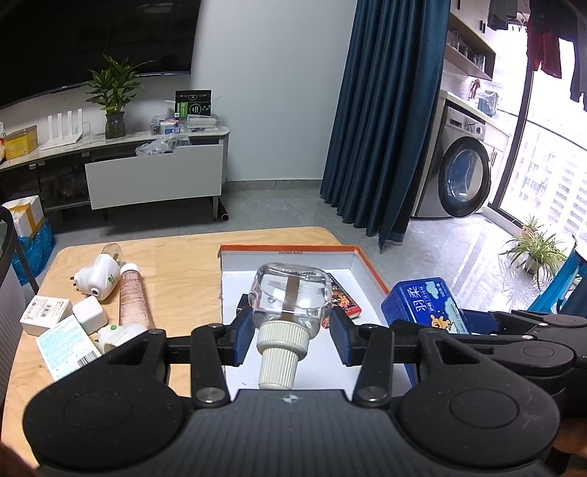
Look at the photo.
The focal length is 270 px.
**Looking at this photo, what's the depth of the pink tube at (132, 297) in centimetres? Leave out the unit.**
31.8

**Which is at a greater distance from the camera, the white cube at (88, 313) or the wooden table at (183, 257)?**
wooden table

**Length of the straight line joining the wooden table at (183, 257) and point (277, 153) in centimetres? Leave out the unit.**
137.8

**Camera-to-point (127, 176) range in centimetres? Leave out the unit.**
93.4

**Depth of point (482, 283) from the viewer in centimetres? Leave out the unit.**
126.8

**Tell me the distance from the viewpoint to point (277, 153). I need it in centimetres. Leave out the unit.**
167.0

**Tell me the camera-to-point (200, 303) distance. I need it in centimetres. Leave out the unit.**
36.4

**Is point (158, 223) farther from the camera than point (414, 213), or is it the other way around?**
point (414, 213)

